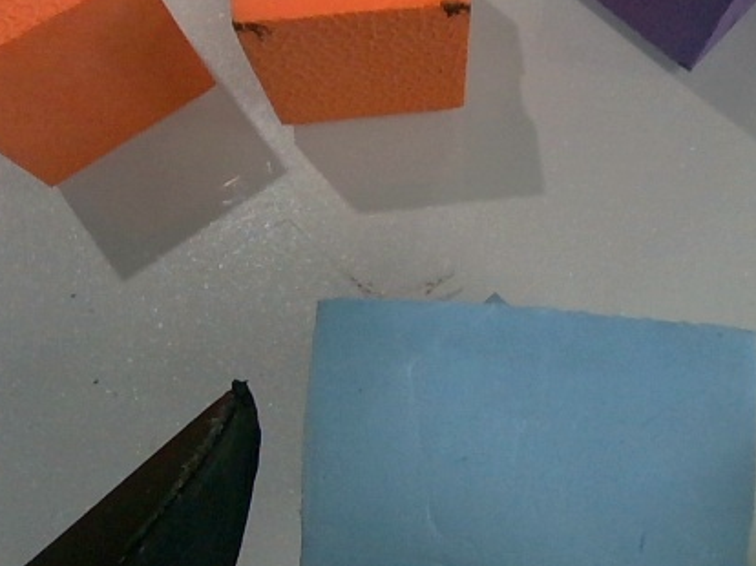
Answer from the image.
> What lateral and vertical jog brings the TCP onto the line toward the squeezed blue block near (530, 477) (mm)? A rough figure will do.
2 to the left / 2 down
